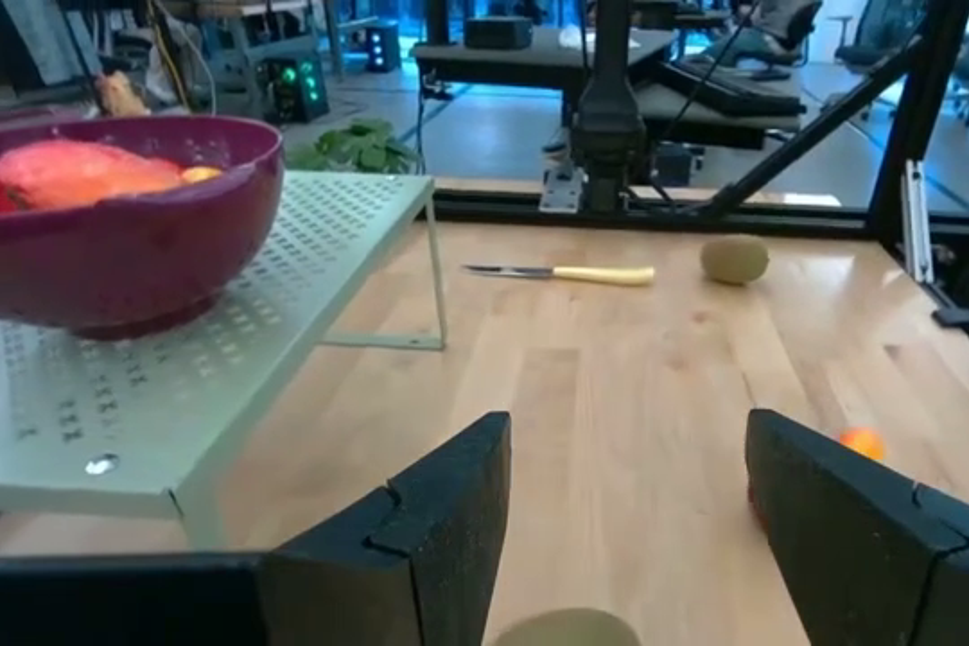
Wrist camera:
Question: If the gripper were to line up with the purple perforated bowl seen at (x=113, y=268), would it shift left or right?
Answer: Left, as far as I can tell.

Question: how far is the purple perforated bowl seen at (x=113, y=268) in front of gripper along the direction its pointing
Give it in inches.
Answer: Estimated 4.0 in.

